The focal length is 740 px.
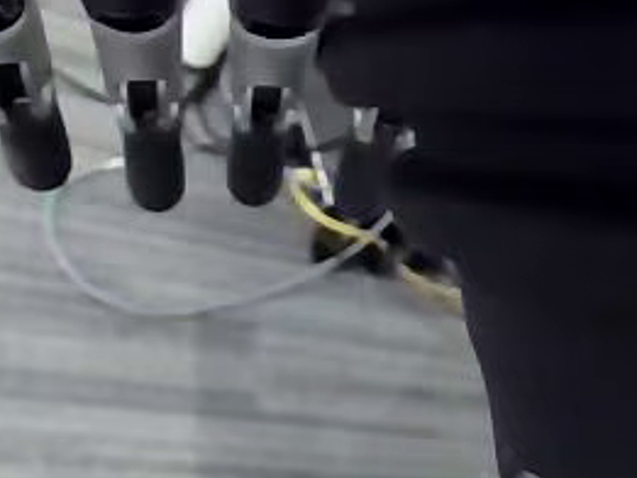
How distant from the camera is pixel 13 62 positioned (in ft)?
0.42

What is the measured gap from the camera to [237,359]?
2.353 ft

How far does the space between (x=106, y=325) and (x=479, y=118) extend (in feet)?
2.09

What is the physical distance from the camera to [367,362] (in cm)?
80.8

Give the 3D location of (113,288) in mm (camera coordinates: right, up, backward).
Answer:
(-192, -46, -674)

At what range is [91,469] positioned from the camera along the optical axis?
58.9cm

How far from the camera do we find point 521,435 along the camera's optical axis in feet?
0.21

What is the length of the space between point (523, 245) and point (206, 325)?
0.67 meters

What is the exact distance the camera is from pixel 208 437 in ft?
2.18

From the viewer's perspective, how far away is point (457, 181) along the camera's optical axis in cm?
5.9

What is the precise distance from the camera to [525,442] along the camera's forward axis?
0.210 ft

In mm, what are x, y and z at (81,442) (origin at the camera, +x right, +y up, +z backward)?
(-202, -174, -594)

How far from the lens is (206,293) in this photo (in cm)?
72.9

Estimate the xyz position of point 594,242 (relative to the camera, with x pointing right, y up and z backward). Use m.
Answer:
(0.018, -0.001, -0.053)
